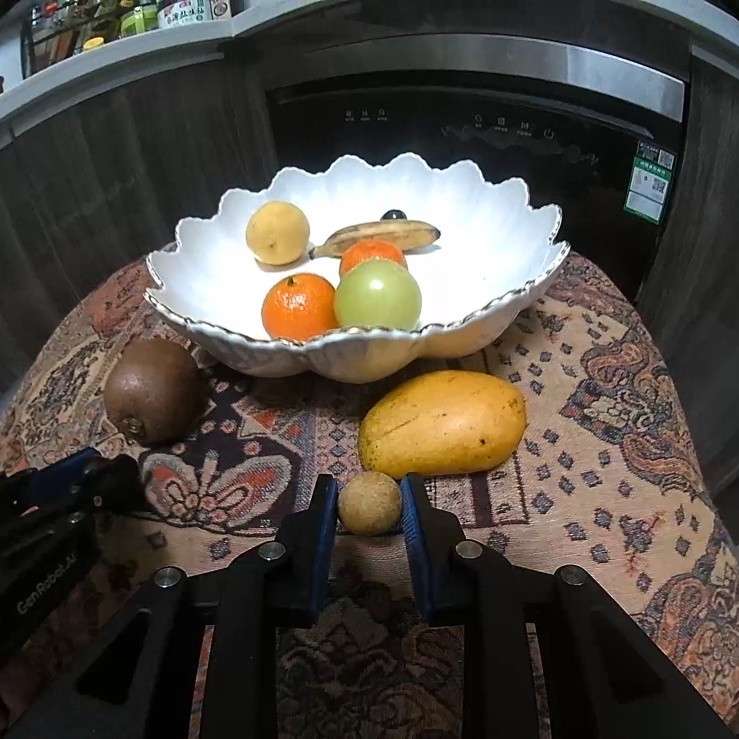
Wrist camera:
### Which should a helper touch first if told to work through the objects from left to right in this photo, the yellow mango or the brown kiwi?
the brown kiwi

### In a list sorted by increasing x-coordinate, would an object exactly at the image centre come after or before the brown kiwi?
after

